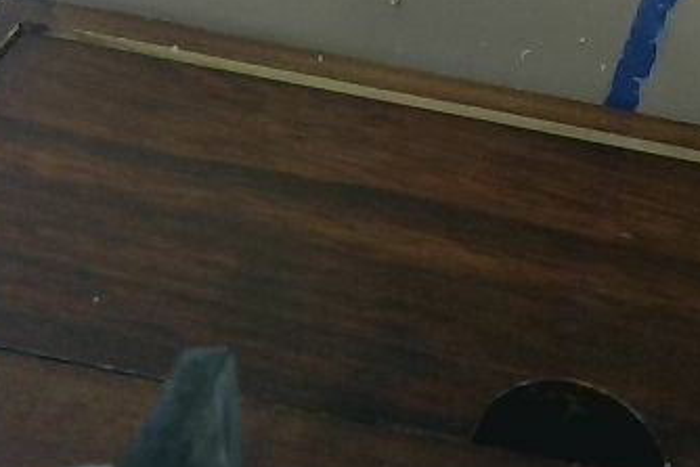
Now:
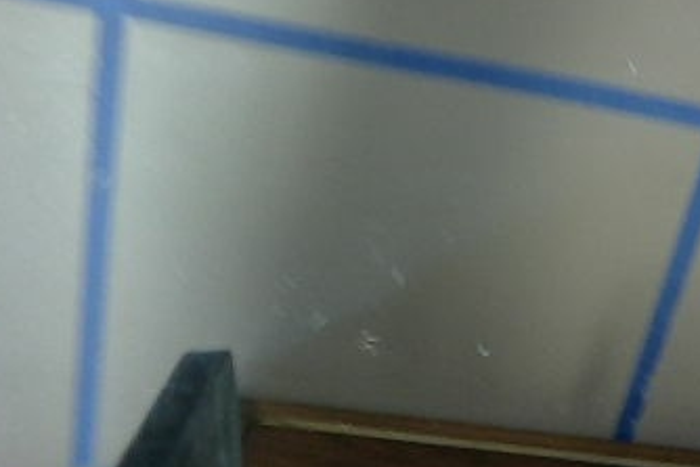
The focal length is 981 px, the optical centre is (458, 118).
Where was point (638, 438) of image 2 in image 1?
[643, 107]
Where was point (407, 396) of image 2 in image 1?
[283, 15]
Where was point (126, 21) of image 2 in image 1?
out of view
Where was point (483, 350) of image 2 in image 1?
out of view
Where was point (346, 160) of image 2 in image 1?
out of view
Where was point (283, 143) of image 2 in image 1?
out of view
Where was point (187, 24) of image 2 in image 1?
out of view
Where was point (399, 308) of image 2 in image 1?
out of view
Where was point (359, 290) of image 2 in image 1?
out of view
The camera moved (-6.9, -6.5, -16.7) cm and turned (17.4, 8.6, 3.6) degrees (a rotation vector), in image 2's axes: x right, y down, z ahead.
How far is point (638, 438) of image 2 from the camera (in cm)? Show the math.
Match in image 1: (643, 107)
Lens distortion: small
Corrected for the turn = (643, 107) rotated by (-17.4, -8.6, -3.6) degrees = (506, 404)
Disparity in x = 506 − 638 = -132 px
Pixels from centre = 506 − 458 = 48 px
Depth = (focal length × move right − pixels from centre × move ahead) / disparity = (981 × (-6.9) − 48 × (-16.7)) / (-132) = (-6768.9 − (-801.6)) / (-132) = -5967.3 / (-132) = 45.2 cm
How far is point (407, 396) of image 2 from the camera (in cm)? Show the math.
Match in image 1: (283, 15)
Lens distortion: small
Corrected for the turn = (283, 15) rotated by (-17.4, -8.6, -3.6) degrees = (123, 335)
Disparity in x = 123 − 407 = -284 px
Pixels from centre = 123 − 458 = -335 px
Depth = (focal length × move right − pixels from centre × move ahead) / disparity = (981 × (-6.9) − (-335) × (-16.7)) / (-284) = (-6768.9 − 5594.5) / (-284) = -12363.4 / (-284) = 43.5 cm
